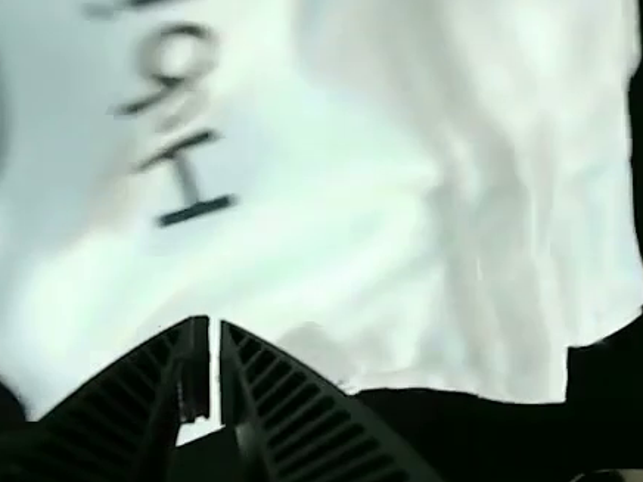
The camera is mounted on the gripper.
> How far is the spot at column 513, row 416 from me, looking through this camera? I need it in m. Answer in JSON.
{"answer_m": 0.24}
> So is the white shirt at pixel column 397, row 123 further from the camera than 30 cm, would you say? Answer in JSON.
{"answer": false}
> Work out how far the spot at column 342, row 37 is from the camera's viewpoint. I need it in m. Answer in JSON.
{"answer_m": 0.18}
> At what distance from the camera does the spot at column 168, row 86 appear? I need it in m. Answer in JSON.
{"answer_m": 0.16}
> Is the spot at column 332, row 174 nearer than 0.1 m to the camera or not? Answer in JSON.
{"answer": false}
